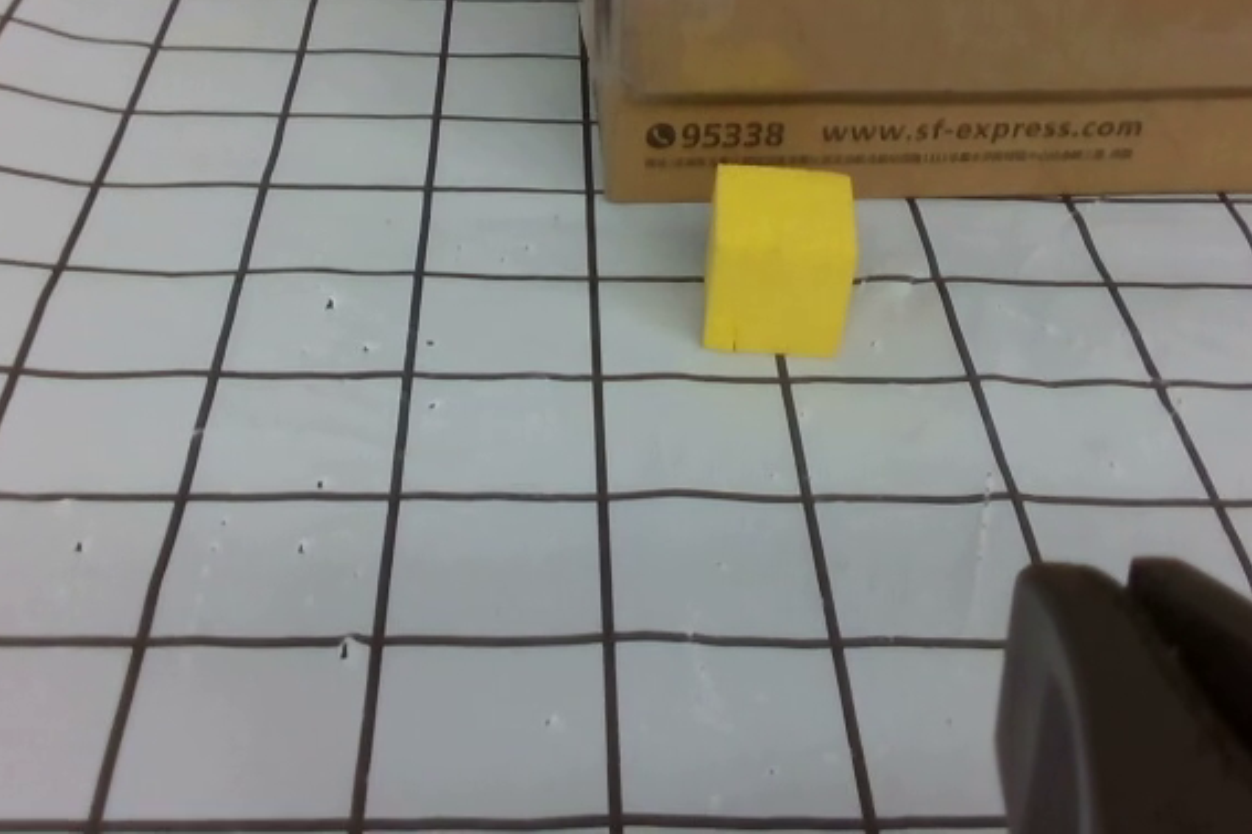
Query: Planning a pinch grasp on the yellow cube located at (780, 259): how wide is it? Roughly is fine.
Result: The yellow cube located at (780, 259) is approximately 4 cm in width.
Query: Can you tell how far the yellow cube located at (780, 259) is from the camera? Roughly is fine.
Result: The z-distance from the camera to the yellow cube located at (780, 259) is 34 cm.
